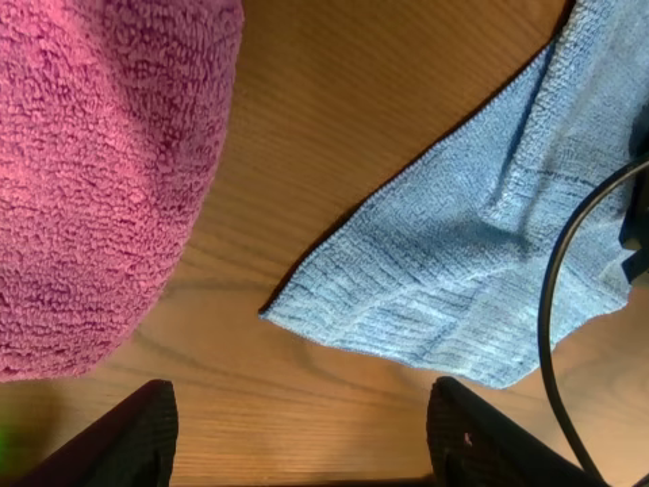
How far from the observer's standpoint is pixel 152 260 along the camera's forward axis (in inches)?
5.32

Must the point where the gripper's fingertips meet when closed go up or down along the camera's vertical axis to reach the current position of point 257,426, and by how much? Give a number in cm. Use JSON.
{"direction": "down", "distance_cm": 10.1}

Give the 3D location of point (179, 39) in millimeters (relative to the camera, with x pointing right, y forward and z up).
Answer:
(-31, 92, 44)

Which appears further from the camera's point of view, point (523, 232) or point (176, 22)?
point (523, 232)

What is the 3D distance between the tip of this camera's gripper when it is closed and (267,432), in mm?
259

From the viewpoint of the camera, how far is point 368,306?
0.940 feet

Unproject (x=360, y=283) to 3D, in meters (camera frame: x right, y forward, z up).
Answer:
(0.021, 0.271, -0.024)

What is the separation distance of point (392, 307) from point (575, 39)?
18.2 centimetres

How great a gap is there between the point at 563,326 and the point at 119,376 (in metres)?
0.361

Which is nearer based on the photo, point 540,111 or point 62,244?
point 62,244

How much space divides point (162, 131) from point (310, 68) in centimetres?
9.9

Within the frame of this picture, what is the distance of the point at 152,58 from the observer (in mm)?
93

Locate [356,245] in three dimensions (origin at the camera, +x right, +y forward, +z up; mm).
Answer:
(18, 255, -1)

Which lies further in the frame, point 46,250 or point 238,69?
point 238,69

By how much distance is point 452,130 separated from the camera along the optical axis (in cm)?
24.1

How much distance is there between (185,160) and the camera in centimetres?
12.0

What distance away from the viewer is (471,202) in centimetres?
27.2

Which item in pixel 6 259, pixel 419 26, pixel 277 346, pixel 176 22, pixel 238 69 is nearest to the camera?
pixel 176 22

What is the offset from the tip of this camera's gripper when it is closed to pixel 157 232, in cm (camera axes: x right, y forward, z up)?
(-4.3, 3.5, 3.7)

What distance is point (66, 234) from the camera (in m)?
0.122

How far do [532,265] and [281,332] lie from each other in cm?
19.1

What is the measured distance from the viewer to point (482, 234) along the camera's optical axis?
0.290m

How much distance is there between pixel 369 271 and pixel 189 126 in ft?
0.576

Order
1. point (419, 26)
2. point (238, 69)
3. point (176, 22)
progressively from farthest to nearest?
1. point (419, 26)
2. point (238, 69)
3. point (176, 22)

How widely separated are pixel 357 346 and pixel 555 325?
0.194 metres

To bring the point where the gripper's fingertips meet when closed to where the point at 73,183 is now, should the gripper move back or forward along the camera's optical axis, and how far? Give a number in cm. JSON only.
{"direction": "forward", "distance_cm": 2.0}

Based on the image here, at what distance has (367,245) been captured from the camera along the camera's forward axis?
0.258 m
